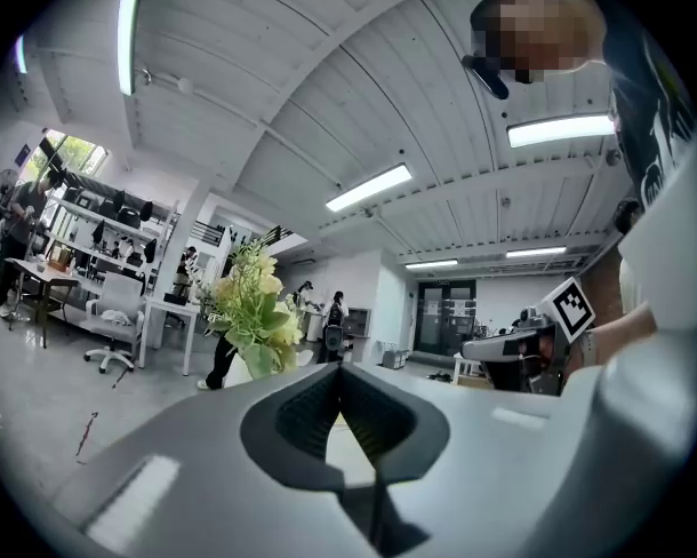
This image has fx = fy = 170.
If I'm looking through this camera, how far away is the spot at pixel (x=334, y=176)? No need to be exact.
2.3 m.
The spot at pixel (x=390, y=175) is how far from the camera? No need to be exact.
1.7 m.
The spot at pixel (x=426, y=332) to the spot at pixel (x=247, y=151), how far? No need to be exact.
6.3 m.
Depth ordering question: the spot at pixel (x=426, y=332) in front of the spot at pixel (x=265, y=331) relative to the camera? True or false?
False.
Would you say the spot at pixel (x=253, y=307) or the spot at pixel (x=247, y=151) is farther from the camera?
The spot at pixel (x=247, y=151).
